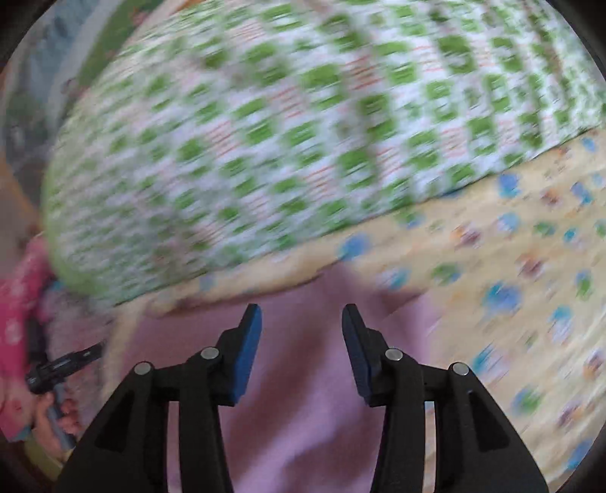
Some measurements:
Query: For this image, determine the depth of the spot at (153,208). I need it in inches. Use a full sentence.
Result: The camera is separated from the spot at (153,208) by 10.7 in.
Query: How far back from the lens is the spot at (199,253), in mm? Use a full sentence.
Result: The distance from the camera to the spot at (199,253) is 331 mm.
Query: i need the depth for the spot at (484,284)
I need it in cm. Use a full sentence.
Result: From where the picture was taken, the spot at (484,284) is about 15.3 cm away.
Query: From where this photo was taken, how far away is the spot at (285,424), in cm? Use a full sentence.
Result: Along the camera's viewing axis, the spot at (285,424) is 16.6 cm out.
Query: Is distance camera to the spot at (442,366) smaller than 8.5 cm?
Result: No
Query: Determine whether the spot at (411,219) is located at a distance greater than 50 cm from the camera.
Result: No
